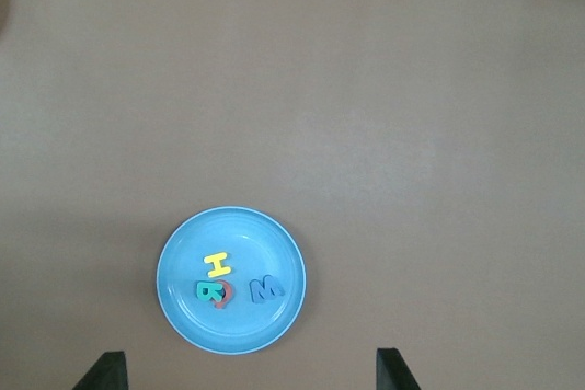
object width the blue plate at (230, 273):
196 millimetres
